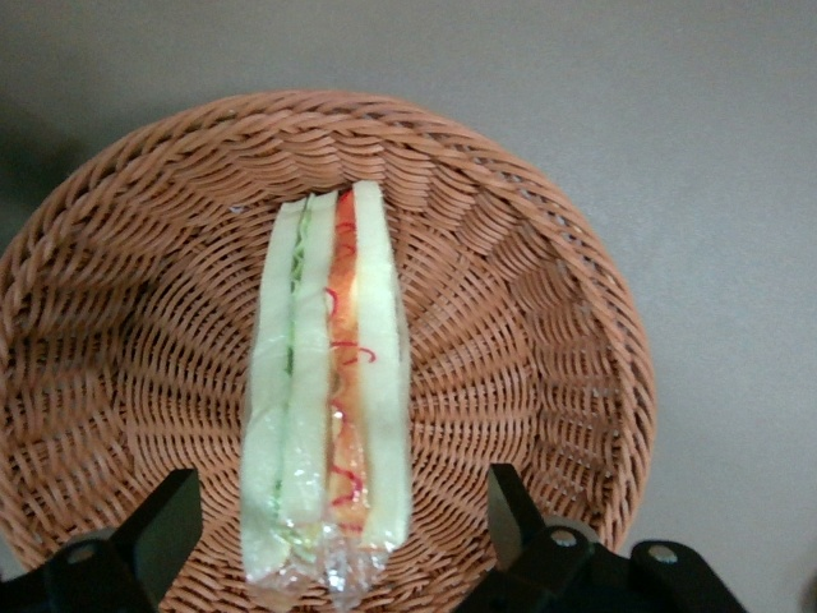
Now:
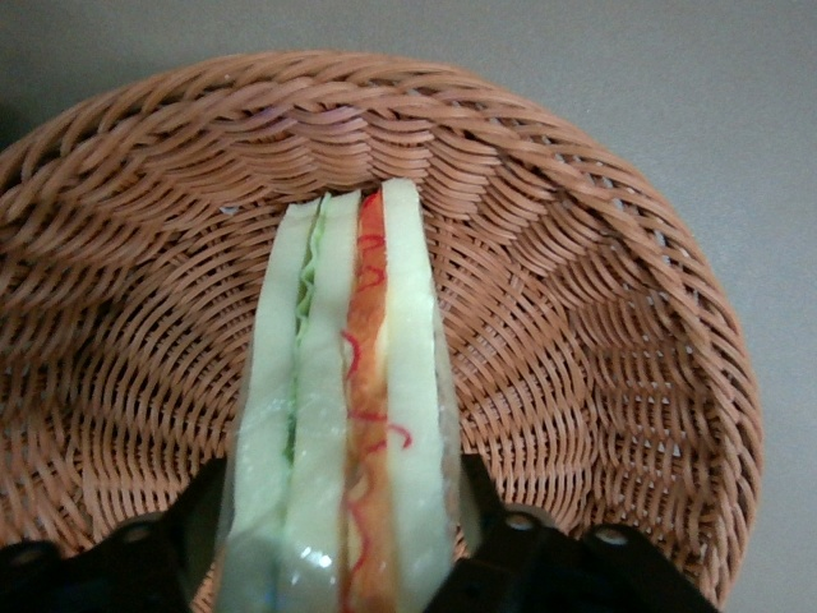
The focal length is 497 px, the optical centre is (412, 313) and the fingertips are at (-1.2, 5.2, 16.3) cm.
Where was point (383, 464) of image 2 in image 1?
[355, 372]
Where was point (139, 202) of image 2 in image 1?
[169, 204]
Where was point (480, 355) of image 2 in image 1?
[436, 319]
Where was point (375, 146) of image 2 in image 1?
[343, 156]
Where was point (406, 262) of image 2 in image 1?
[371, 239]
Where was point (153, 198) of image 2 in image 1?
[180, 200]
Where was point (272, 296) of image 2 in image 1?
[273, 268]
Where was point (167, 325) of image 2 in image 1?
[191, 299]
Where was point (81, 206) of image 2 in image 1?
[128, 207]
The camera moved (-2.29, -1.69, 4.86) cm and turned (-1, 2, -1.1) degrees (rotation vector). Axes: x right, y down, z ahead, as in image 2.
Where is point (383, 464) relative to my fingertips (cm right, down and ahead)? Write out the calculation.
In image 1: (355, 372)
Lens distortion: small
Without the rotation = (355, 372) rotated by (1, -2, 1.1) degrees = (336, 362)
Shift in y = 362 − 464 = -102 px
Pixels from centre = 362 − 313 = 49 px
Depth = (focal length × move down − pixels from centre × move ahead) / shift = (497 × (-1.69) − 49 × 4.86) / (-102) = (-839.93 − 238.14) / (-102) = -1078.07 / (-102) = 10.6 cm
Right of the camera = (x − centre x) × depth / focal length = (383 − 412) × 10.6 / 497 = -0.6 cm
Down from the camera = (y − centre y) × depth / focal length = (464 − 313) × 10.6 / 497 = 3.2 cm
From the fingertips = (right, down, depth) − fingertips = (-0.6, 3.2, 10.6) − (-1.2, 5.2, 16.3) = (0.6, -2.0, -5.7) cm
Would closing now pinch that exact spot? no
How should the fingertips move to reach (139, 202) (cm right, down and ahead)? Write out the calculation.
In image 1: (169, 204)
Lens distortion: small
Without the rotation = (169, 204) rotated by (1, -2, 1.1) degrees = (148, 188)
Shift in y = 188 − 202 = -14 px
Pixels from centre = 188 − 313 = -125 px
Depth = (focal length × move down − pixels from centre × move ahead) / shift = (497 × (-1.69) − (-125) × 4.86) / (-14) = (-839.93 − (-607.5)) / (-14) = -232.43 / (-14) = 16.6 cm
Right of the camera = (x − centre x) × depth / focal length = (139 − 412) × 16.6 / 497 = -9.1 cm
Down from the camera = (y − centre y) × depth / focal length = (202 − 313) × 16.6 / 497 = -3.7 cm
From the fingertips = (right, down, depth) − fingertips = (-9.1, -3.7, 16.6) − (-1.2, 5.2, 16.3) = (-7.9, -8.9, 0.3) cm
Would closing now pinch that exact spot? no
